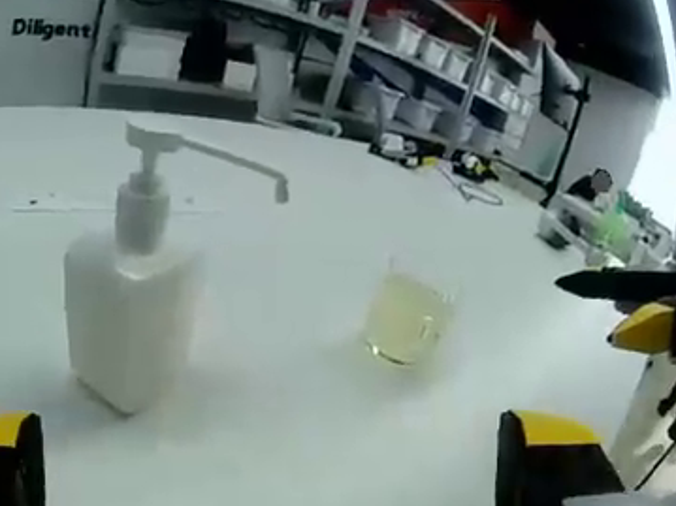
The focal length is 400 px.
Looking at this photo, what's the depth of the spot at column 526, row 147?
about 458.3 cm
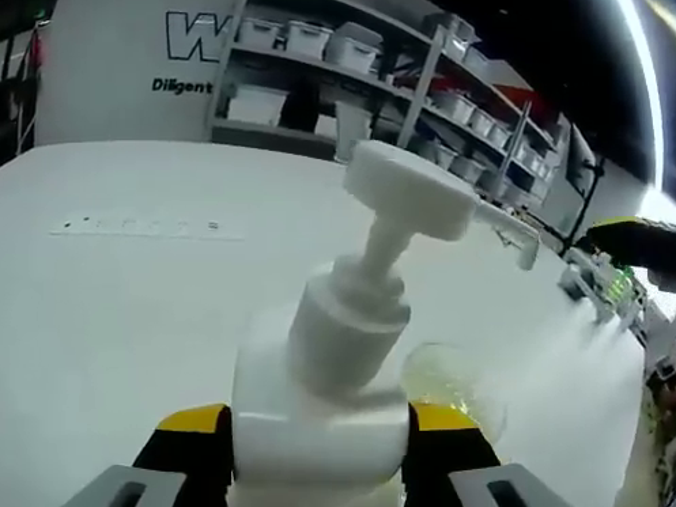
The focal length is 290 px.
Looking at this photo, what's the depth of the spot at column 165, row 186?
about 45.9 cm
